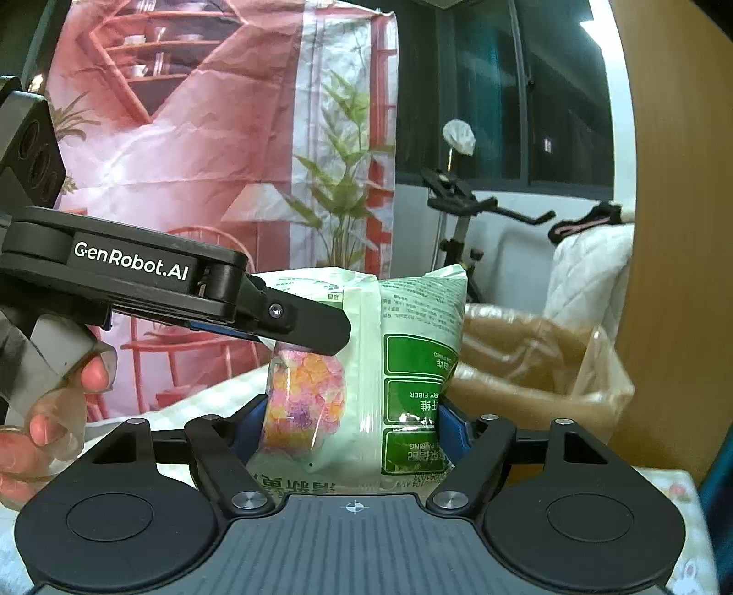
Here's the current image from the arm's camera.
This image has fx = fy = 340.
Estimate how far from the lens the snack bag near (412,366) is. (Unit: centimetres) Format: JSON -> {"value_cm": 12.1}
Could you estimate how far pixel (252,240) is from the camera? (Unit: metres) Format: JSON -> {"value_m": 1.069}
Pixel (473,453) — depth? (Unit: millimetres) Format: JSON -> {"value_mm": 75}
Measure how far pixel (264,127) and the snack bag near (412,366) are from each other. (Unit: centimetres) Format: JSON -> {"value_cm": 110.9}
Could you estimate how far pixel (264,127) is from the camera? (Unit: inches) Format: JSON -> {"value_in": 38.2}
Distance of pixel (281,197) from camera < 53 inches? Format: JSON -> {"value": true}
